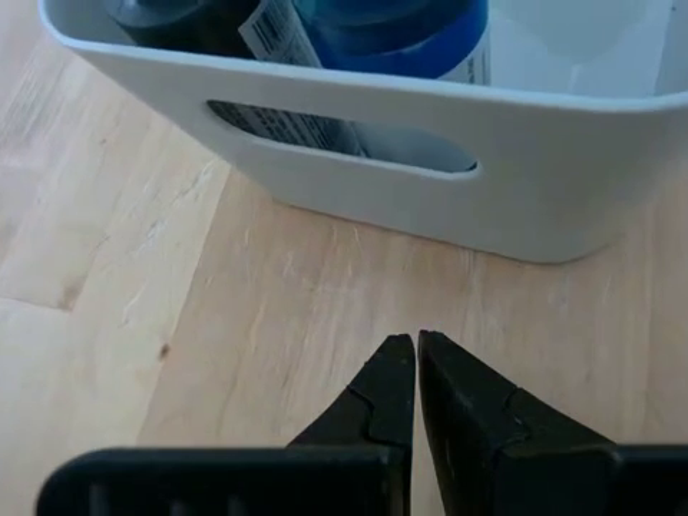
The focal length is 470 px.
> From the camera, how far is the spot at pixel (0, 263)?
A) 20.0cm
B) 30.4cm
A) 20.0cm
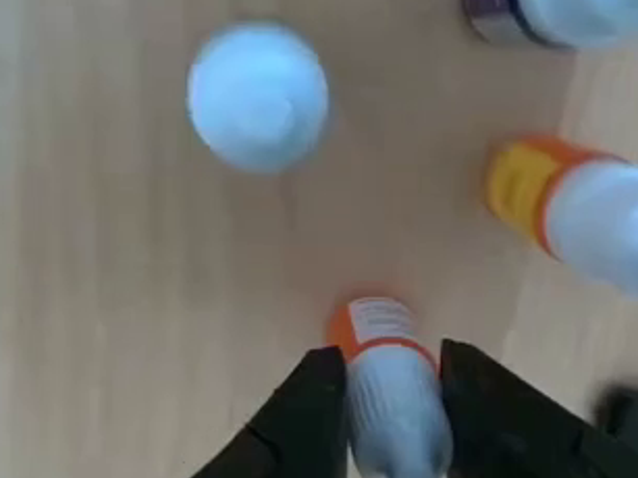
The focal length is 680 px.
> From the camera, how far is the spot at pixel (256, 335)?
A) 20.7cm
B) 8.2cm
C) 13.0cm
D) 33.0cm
C) 13.0cm
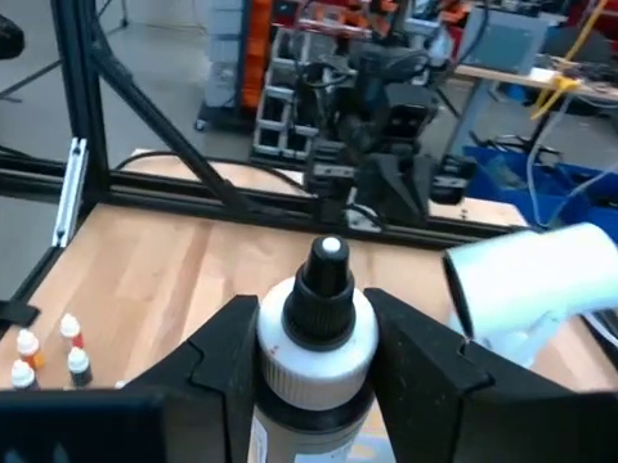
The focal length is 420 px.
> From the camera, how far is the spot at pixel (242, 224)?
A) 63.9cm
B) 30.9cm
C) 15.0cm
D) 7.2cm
A) 63.9cm
